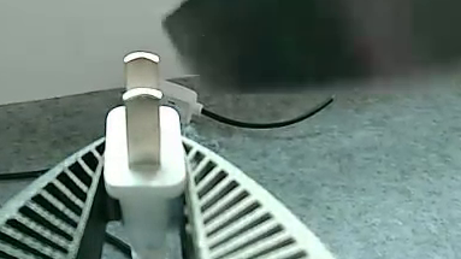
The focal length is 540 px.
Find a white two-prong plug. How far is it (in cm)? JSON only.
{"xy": [140, 140], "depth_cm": 11.1}
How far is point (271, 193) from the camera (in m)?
0.404
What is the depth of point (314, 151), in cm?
46.1
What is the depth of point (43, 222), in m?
0.101
